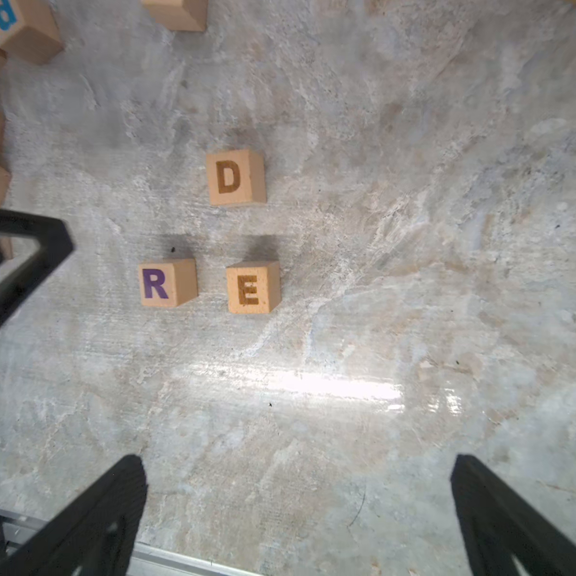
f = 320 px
Do you know how far the fingertips are from the wooden block near 252,279, in cm?
13.4
Left or right of the gripper: the light-wood letter block near 166,279?
left
How far is the light-wood letter block near 166,279 in front of your fingers, counting only the direction they point, in cm?
14.1
